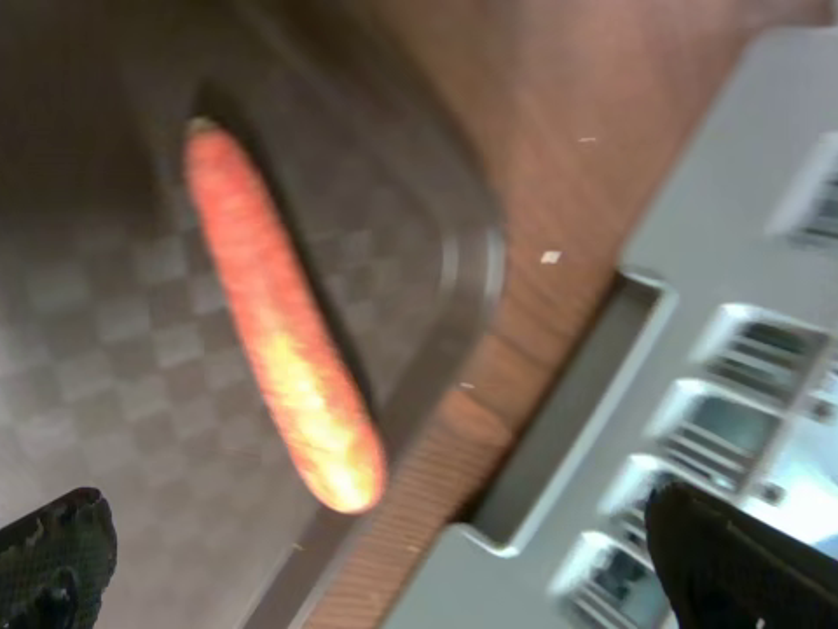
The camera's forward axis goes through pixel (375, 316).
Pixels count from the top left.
Determine where the carrot lies with respect to the gripper's fingertips, reporting x, y, z in cm with camera axes x right, y down, z forward. (-2.1, -1.5, 7.4)
